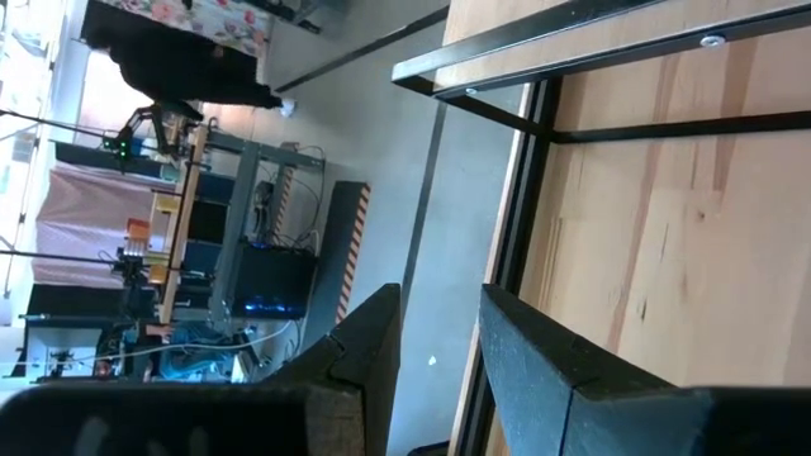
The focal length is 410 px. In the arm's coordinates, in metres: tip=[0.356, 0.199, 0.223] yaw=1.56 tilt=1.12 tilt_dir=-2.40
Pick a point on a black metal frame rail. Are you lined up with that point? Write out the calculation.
Black metal frame rail: at (412, 70)
Going straight down, the gripper lands at: (760, 346)
Gap right in the image ≈ -0.075 m
Gap up in the image ≈ 0.157 m
Image right, in the arm's axes = (cos(yaw), sin(yaw)) = (cos(1.56), sin(1.56)) = (0.011, 1.000)
Image up, in the arm's axes = (-sin(yaw), cos(yaw)) = (-1.000, 0.011)
Move = gap right × image right + gap up × image up = -0.075 × (0.011, 1.000) + 0.157 × (-1.000, 0.011) = (-0.158, -0.073) m
Goal = tip + move = (0.356, 0.199) + (-0.158, -0.073) = (0.198, 0.126) m
Distance to move = √((-0.158)² + (-0.073)²) = 0.174 m
Lined up (within 0.02 m)? 0.174 ≥ 0.02, so no
